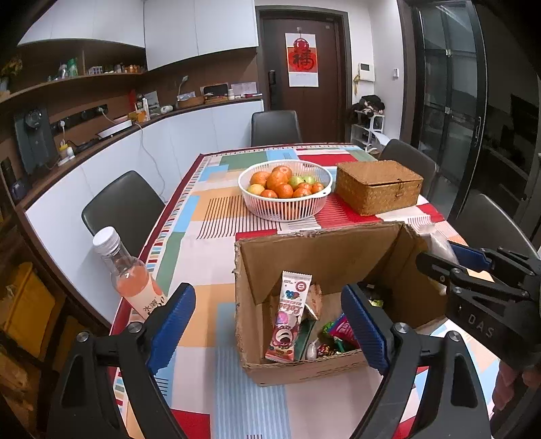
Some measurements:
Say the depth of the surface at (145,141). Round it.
123 centimetres
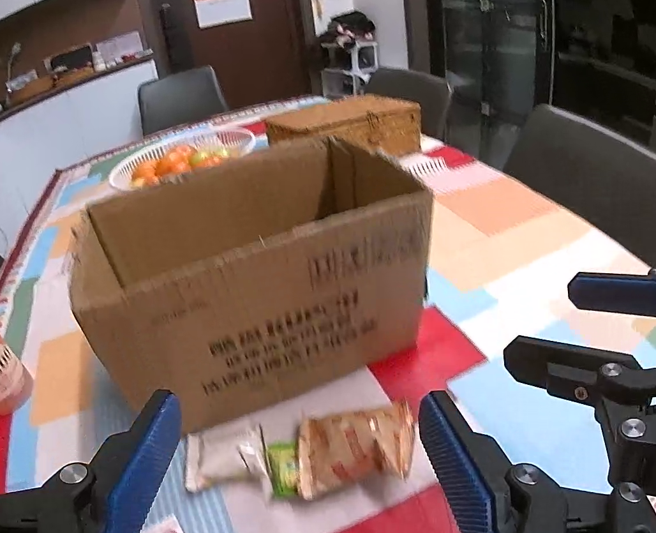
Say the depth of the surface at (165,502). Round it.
23 centimetres
